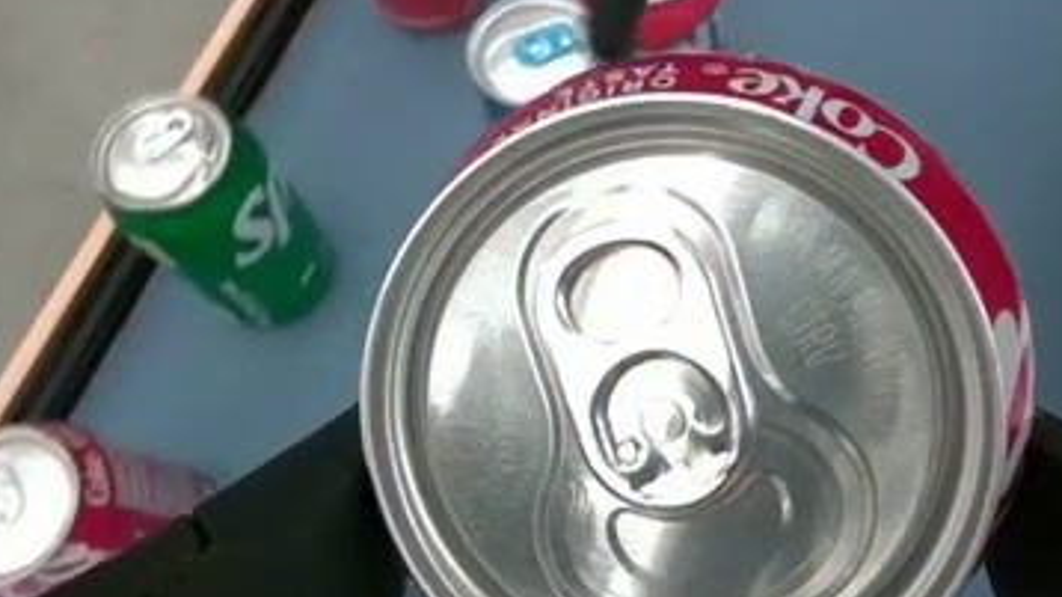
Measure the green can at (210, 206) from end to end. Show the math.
True size ≈ 12.6 cm
Endpoints: (118, 114), (311, 307)
Size in the image = √((311 − 118)² + (307 − 114)²) = 273 px
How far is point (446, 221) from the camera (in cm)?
9.5
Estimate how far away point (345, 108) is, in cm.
52.5
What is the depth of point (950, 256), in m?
0.088
